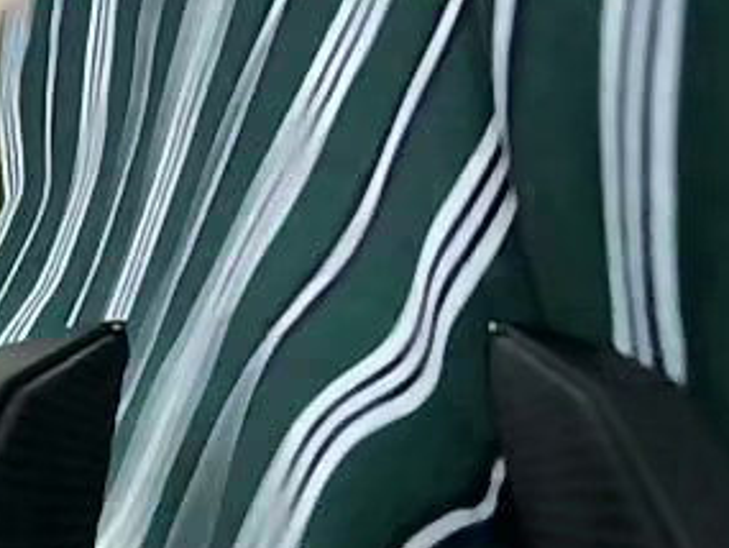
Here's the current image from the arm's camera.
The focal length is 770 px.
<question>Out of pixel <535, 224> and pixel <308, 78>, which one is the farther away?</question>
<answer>pixel <308, 78></answer>
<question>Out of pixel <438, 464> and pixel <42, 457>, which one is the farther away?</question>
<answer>pixel <438, 464></answer>
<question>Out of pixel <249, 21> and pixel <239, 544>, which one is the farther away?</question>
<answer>pixel <249, 21></answer>
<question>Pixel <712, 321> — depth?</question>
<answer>86 millimeters</answer>
